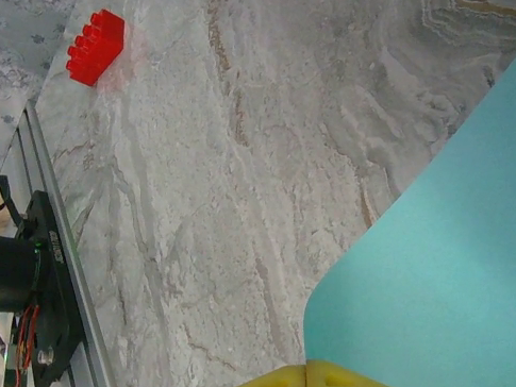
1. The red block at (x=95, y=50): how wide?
My estimate is 3.5 cm.
